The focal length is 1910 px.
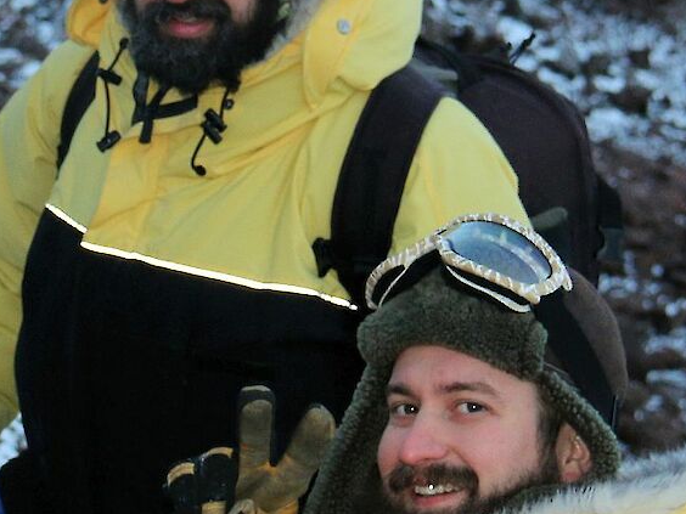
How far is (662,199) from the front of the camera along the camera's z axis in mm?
9232

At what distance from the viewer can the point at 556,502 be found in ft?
8.69

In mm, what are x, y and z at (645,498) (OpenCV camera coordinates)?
(398, 321, 2580)

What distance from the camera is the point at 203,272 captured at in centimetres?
339

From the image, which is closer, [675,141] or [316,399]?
[316,399]

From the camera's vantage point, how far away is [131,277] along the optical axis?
3.46 m

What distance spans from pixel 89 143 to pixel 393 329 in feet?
3.06

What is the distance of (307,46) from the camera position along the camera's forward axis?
11.4ft

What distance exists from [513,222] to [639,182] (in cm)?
633

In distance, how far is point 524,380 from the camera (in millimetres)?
2978

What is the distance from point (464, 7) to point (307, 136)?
684cm

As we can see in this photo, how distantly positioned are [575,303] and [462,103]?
630 mm

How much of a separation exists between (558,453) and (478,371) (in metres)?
0.19

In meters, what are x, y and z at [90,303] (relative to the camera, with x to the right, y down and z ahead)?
(-0.47, 0.09, 3.50)

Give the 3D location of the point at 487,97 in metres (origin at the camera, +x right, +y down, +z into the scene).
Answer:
(0.28, -0.31, 3.79)

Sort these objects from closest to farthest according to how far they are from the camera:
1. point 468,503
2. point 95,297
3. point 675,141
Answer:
point 468,503 < point 95,297 < point 675,141

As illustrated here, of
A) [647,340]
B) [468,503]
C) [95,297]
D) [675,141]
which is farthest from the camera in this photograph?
[675,141]

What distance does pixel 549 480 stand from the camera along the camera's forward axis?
298cm

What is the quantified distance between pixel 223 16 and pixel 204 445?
2.66ft

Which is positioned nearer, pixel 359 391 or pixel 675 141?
pixel 359 391

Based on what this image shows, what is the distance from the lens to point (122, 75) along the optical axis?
12.2 ft

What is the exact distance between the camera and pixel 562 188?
3.75m
